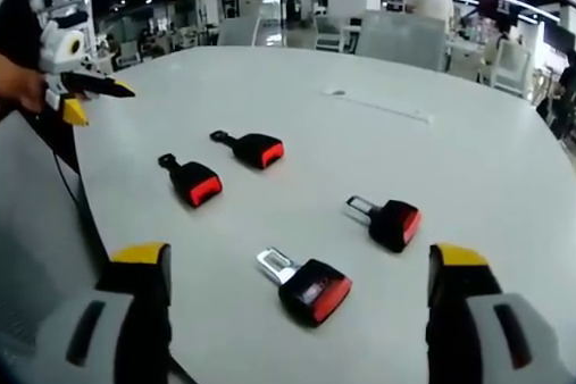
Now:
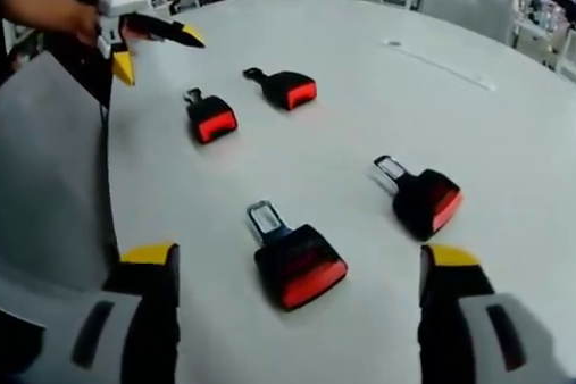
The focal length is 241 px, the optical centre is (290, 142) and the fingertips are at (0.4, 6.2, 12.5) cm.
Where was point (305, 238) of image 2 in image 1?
[313, 268]
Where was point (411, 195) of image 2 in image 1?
[382, 222]
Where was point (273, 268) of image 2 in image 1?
[295, 297]
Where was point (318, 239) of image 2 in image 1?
[325, 267]
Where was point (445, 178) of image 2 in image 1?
[405, 204]
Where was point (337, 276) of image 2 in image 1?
[345, 291]
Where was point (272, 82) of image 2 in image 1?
[241, 144]
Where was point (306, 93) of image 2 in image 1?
[275, 153]
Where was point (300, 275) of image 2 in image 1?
[320, 295]
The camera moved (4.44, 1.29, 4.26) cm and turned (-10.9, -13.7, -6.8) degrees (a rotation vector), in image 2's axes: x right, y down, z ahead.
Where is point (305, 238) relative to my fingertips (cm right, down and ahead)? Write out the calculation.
In image 1: (313, 268)
Lens distortion: large, but it mostly cancels out here
Without the rotation = (313, 268) rotated by (10.9, 13.7, 6.8) degrees = (357, 223)
Parallax in x = 357 - 305 = 52 px
Pixels from centre = 357 - 290 = 67 px
Depth = (focal length * move right - pixels from centre * move ahead) / parallax = (241 * 4.44 - 67 * 4.26) / 52 = (1070.04 - 285.42) / 52 = 784.62 / 52 = 15.1 cm
Right of the camera ~ 1.0 cm
Down from the camera ~ 6.4 cm
Offset = (right, down, depth) - fingertips = (1.0, 6.4, 15.1) - (0.4, 6.2, 12.5) = (0.6, 0.2, 2.6) cm
Would the fingertips close on that exact spot? no
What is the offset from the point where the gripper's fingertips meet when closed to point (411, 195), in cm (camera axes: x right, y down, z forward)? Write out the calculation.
In image 1: (382, 222)
Lens distortion: too large to triangulate
Estimated depth ~ 16.7 cm
Right of the camera ~ 9.5 cm
Down from the camera ~ 4.2 cm
Offset = (right, down, depth) - fingertips = (9.5, 4.2, 16.7) - (0.4, 6.2, 12.5) = (9.1, -2.0, 4.2) cm
Would the fingertips close on that exact spot? no
